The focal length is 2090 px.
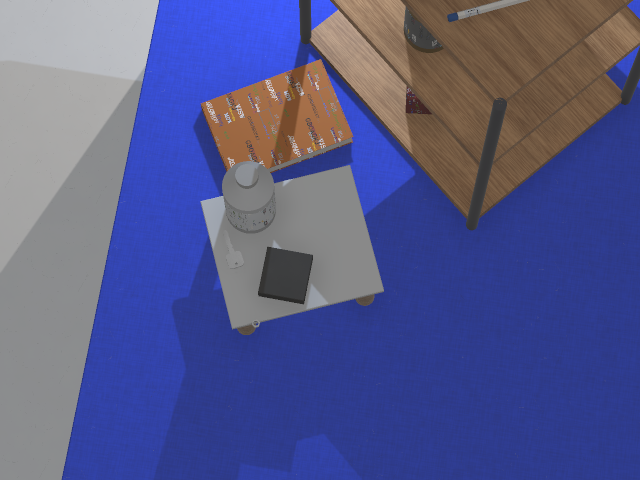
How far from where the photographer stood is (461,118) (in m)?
2.717

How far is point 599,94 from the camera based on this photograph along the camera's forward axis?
2987 millimetres

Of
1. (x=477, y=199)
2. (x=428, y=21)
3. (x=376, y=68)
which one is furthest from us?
(x=376, y=68)

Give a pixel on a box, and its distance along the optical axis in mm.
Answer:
(285, 275), 2826 mm

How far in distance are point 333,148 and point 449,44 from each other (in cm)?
53.0

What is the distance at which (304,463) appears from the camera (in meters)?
2.861

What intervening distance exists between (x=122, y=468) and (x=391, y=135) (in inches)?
23.95

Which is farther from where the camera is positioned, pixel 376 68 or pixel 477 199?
pixel 376 68

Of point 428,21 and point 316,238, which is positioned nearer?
point 428,21

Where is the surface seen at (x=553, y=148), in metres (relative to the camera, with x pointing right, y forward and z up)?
(0.332, 2.966, 0.130)

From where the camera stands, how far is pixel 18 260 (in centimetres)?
390.8

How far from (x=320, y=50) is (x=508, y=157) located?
12.30 inches

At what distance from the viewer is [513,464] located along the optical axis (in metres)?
2.859

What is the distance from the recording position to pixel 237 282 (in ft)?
9.335

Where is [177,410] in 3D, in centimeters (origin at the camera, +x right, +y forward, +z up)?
(-19.7, 288.2, -23.5)

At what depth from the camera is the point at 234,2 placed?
3.045m

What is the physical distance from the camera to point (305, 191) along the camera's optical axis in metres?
2.880

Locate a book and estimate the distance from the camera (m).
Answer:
(279,119), 2.969 m

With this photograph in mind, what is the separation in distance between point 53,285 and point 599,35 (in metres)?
1.480
